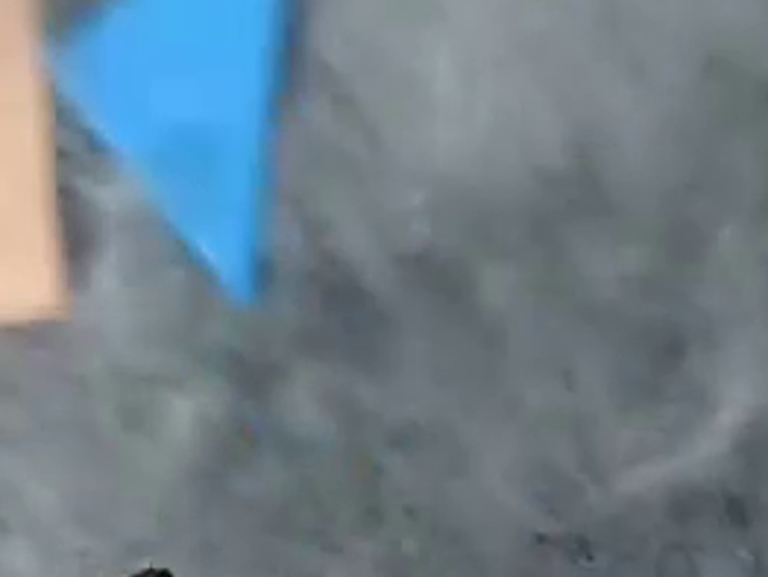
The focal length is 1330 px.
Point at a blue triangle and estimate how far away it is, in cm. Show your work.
Pixel: (200, 74)
Opposite edges: (53, 54), (285, 87)
Span in pixels = √((285 − 53)² + (87 − 54)²) = 234 px
Physical span ≈ 2.5 cm
Distance = focal length × physical span ÷ span in pixels = 1330 × 2.5 ÷ 234 = 14.2 cm
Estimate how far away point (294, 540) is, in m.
0.156
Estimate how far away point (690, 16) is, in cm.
15.1
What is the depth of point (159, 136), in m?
0.142
